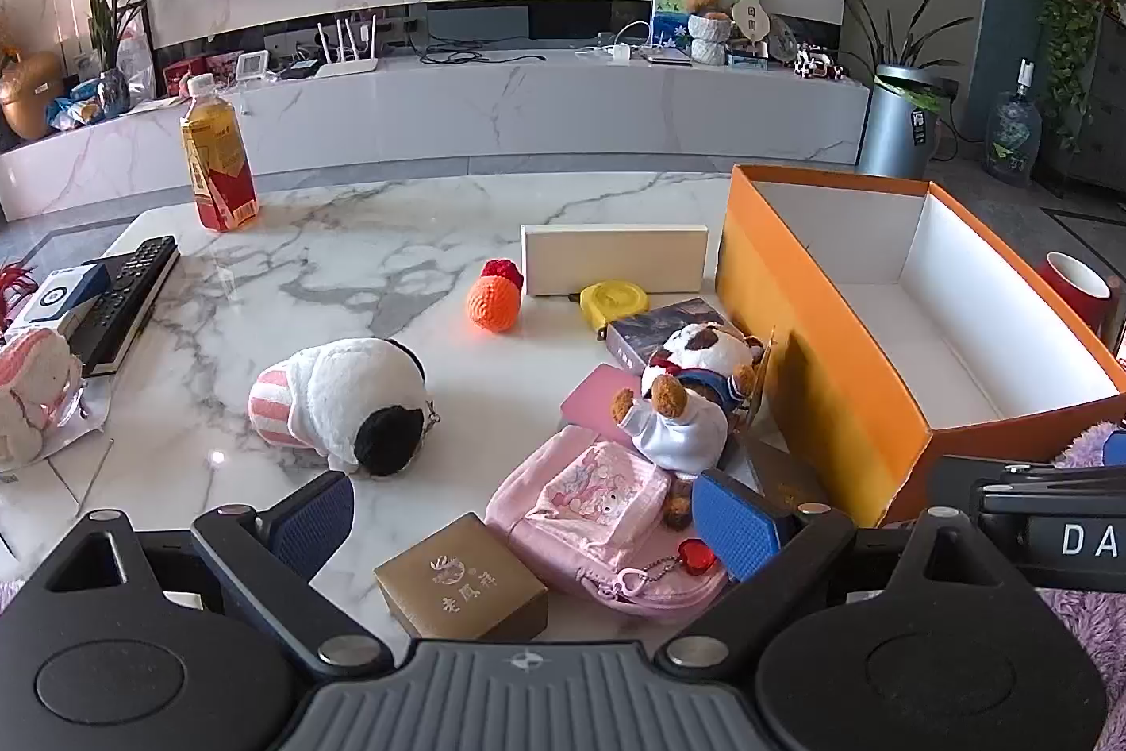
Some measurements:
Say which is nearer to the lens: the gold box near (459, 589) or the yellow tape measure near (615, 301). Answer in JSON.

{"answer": "gold box"}

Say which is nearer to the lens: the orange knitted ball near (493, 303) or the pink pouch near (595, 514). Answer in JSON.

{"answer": "pink pouch"}

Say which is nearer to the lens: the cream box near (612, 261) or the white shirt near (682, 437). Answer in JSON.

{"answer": "white shirt"}

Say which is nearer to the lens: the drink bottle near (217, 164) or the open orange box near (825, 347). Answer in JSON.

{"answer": "open orange box"}

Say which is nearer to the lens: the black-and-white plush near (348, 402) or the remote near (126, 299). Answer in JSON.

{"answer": "black-and-white plush"}

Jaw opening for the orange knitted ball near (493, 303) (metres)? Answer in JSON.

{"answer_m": 0.039}

